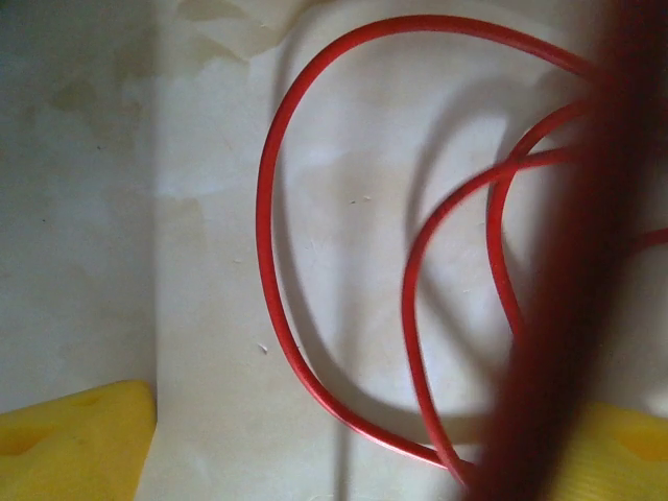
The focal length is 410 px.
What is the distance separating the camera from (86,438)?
0.230 ft

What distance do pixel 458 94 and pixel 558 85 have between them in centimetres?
2.3

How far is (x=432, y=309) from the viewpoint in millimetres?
94

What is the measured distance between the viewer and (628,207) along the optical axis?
0.09 m

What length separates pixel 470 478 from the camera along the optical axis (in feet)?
0.31

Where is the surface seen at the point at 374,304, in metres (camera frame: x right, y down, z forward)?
(0.011, 0.011, 0.094)

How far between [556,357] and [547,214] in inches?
1.29

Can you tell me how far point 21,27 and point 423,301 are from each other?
11.2cm

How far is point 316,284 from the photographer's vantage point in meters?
0.09

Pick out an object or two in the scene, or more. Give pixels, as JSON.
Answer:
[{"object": "blurred red strand", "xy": [564, 313]}]

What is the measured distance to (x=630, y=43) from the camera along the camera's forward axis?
0.09 meters

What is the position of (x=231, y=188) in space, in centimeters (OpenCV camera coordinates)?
(-2.2, -1.5, 9.4)

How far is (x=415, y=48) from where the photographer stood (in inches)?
3.66

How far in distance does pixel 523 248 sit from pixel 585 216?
1.6 centimetres

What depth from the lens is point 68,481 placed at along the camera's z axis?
2.59 inches
